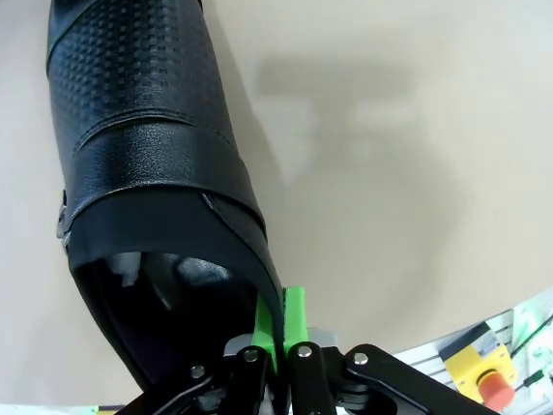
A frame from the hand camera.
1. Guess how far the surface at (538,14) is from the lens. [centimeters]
15.3 centimeters
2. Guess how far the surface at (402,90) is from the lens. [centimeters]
17.2 centimeters
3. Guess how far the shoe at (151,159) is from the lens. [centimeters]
10.1 centimeters
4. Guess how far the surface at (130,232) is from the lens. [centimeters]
9.1 centimeters
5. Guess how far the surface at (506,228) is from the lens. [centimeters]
19.4 centimeters
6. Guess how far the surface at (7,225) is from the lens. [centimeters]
19.8 centimeters
